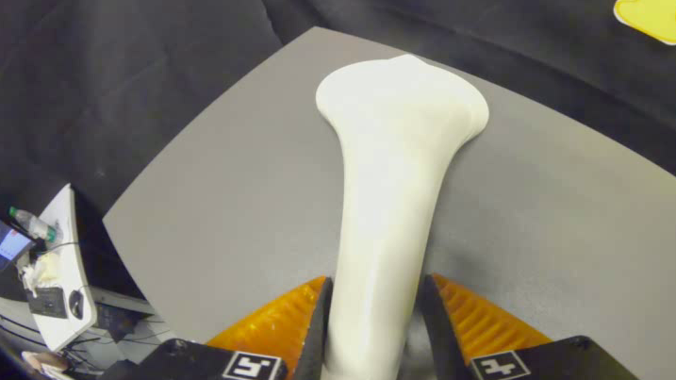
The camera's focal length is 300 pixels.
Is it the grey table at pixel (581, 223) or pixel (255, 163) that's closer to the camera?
The nearer to the camera, of the grey table at pixel (581, 223) and pixel (255, 163), is the grey table at pixel (581, 223).

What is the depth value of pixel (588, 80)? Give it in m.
The distance from the camera to pixel (588, 80) is 0.349 meters.

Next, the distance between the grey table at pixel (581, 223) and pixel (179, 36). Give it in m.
The straight-line distance between the grey table at pixel (581, 223) and pixel (179, 36) is 0.803 meters.

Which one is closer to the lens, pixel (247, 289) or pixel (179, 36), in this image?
Of pixel (247, 289) and pixel (179, 36), the camera is closer to pixel (247, 289).

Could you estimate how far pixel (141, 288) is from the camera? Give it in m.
The camera is separated from pixel (141, 288) by 0.141 meters.

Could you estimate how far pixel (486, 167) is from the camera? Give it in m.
Along the camera's viewing axis, pixel (486, 167) is 0.145 meters out.

